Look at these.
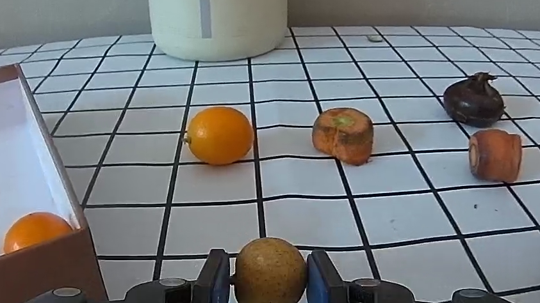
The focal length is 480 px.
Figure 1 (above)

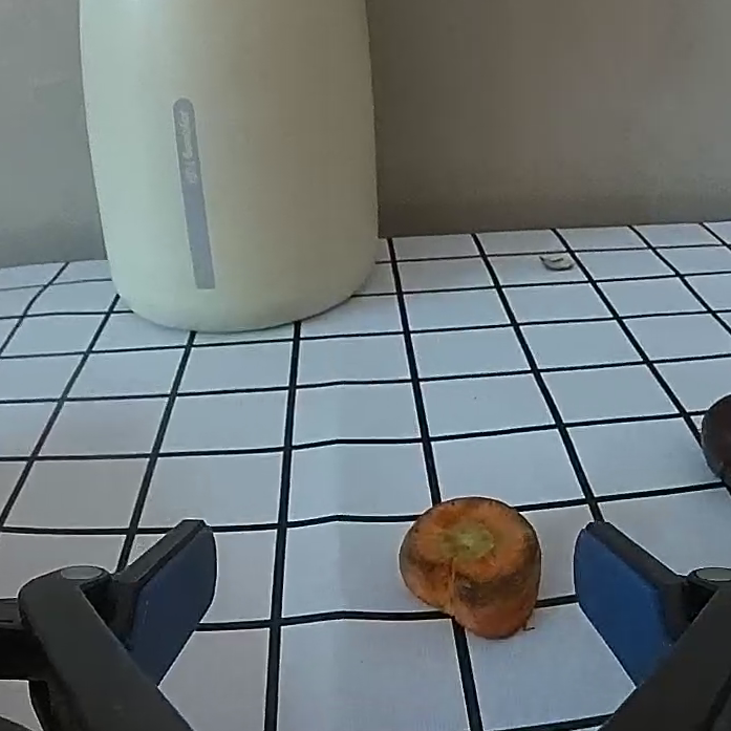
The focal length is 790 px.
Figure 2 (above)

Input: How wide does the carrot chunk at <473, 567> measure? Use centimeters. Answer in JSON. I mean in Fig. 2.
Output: {"value_cm": 3.8}
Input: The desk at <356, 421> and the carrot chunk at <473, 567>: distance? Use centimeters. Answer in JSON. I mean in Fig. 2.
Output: {"value_cm": 10.5}
